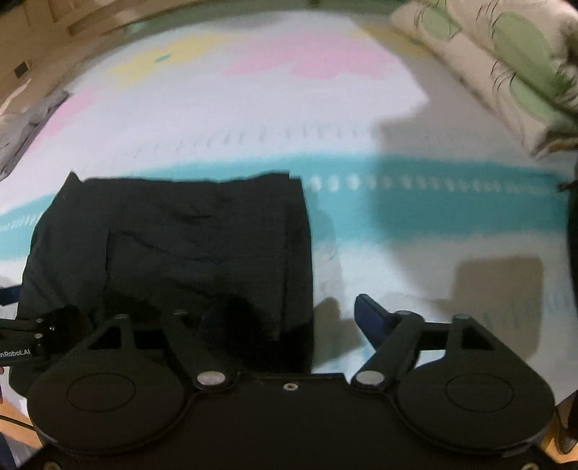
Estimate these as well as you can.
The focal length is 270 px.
1. Quick one: depth of the surface at (290, 88) in cm? Round it. Number only.
35
2. Is the surface at (264, 429) less than 3 centimeters from the camera?
No.
3. Say the depth of the surface at (462, 273). I need it in cm. Round it. Number only.
20
4. Identify whichever of the surface at (112, 67) and the surface at (455, 307) lies farther from the camera.
surface at (112, 67)
